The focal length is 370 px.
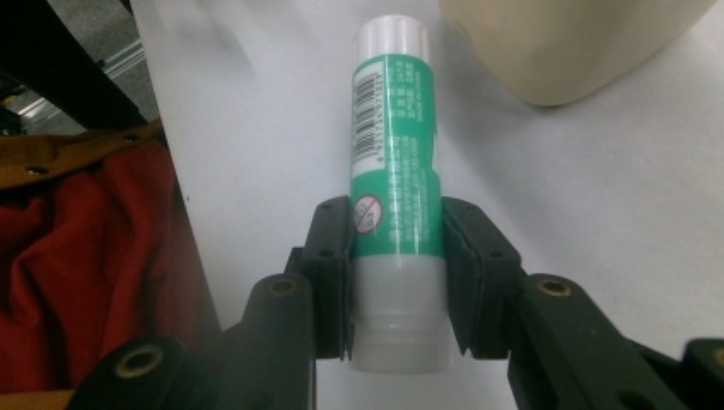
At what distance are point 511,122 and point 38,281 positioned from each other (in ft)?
0.875

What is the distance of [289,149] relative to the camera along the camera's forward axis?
17.4 centimetres

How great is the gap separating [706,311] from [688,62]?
0.314ft

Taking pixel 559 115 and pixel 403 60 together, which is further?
pixel 559 115

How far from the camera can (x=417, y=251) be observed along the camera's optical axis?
74 millimetres

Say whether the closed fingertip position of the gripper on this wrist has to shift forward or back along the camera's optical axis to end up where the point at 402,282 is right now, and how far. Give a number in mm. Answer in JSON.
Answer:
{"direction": "back", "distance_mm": 40}

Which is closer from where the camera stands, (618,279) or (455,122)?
(618,279)

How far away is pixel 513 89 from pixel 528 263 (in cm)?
6.7

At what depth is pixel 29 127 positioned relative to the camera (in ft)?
3.993

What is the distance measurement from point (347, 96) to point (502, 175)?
7.9cm

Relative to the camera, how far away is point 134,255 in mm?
242

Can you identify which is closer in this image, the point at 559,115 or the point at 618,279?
the point at 618,279

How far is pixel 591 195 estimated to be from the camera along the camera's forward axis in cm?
13.9

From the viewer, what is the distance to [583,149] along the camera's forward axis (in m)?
0.145

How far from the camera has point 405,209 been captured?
7.7cm

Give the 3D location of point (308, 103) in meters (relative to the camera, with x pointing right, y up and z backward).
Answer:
(-0.026, 0.049, -0.179)

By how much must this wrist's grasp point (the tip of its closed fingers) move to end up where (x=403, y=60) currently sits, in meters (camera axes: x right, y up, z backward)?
(0.001, 0.041, 0.023)

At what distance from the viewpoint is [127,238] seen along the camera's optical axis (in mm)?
262

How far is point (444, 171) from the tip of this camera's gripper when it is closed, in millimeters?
53

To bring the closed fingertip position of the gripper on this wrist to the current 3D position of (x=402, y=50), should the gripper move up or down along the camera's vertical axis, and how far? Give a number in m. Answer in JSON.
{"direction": "up", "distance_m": 0.044}

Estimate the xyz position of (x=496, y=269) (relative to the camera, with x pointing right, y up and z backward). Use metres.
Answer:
(0.022, -0.011, -0.062)

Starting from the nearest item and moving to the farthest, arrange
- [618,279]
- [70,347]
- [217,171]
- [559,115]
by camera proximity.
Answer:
[618,279], [559,115], [217,171], [70,347]

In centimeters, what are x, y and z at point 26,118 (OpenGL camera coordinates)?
(-111.9, 28.7, -123.2)

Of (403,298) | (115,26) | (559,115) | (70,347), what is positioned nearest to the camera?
(403,298)

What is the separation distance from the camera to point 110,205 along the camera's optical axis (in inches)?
10.94

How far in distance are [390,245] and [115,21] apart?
1622mm

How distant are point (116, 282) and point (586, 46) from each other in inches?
10.73
